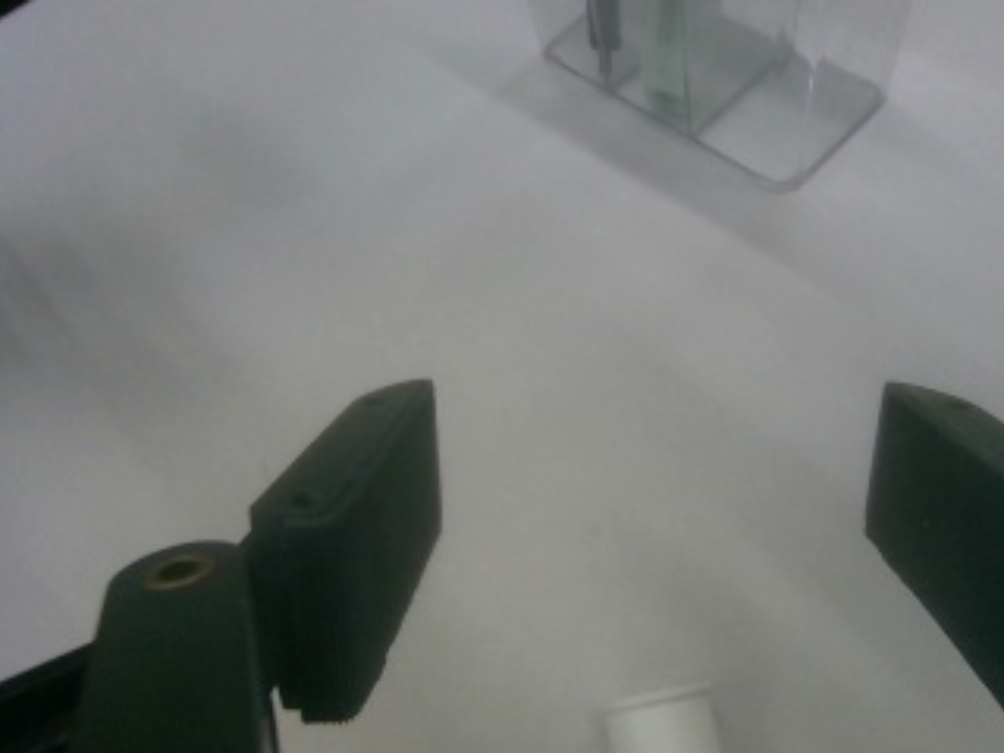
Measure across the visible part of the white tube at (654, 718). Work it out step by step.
Physical size ≈ 2.4 cm
Endpoints: (603, 718), (713, 718)
Size in pixels = 713 - 603 = 110 px
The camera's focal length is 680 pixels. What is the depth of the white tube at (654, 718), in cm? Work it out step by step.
Depth = focal length * physical size / size in pixels = 680 * 2.4 / 110 = 14.8 cm
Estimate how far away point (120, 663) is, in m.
0.053
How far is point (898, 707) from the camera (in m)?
0.159
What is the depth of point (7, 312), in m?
0.266
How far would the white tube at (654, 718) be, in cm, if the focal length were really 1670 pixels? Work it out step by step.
Depth = focal length * physical size / size in pixels = 1670 * 2.4 / 110 = 36.4 cm
